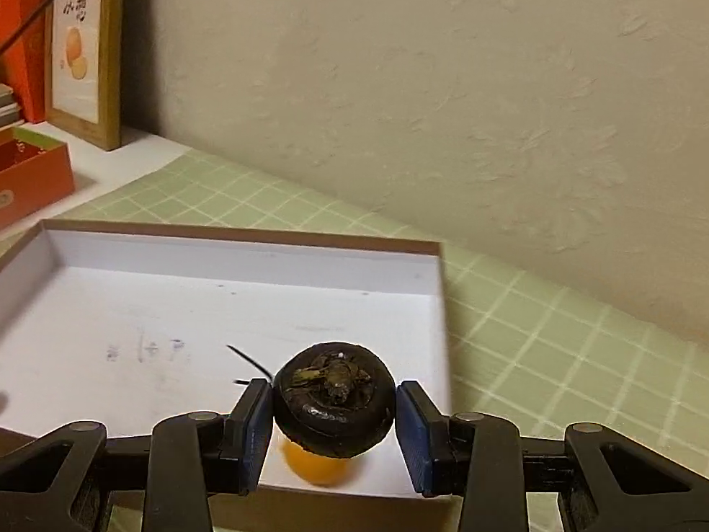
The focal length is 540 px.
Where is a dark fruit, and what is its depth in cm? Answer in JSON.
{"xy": [333, 409], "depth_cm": 12.7}
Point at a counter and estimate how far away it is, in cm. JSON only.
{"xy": [587, 342], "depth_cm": 34.3}
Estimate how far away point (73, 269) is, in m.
0.42
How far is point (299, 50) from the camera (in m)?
0.51
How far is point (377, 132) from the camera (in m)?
0.49
